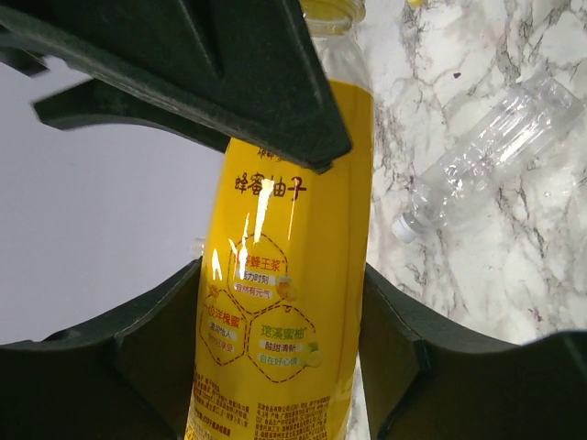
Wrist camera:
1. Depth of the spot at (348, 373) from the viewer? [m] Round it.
About 0.12 m.
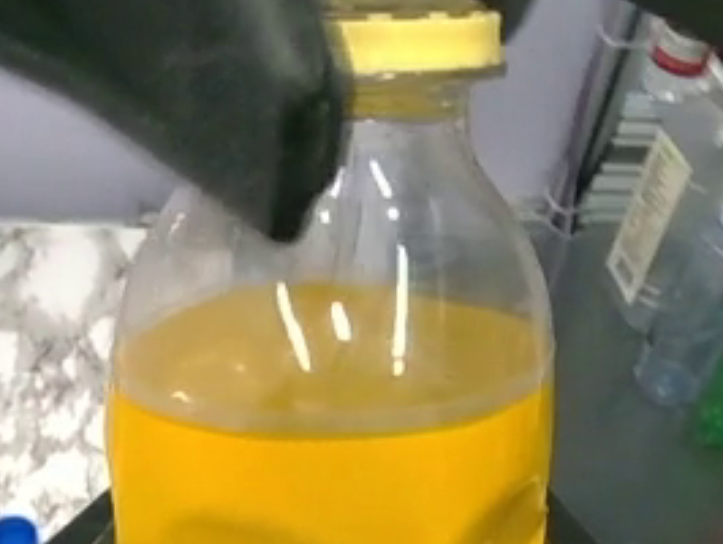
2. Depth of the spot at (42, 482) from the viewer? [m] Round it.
About 0.69 m.
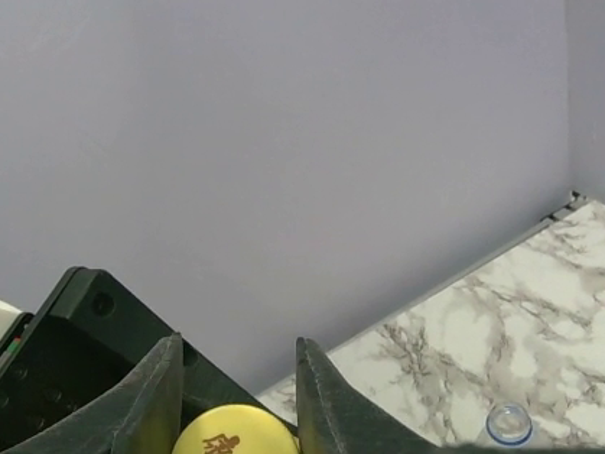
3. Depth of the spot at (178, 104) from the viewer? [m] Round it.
About 0.58 m.
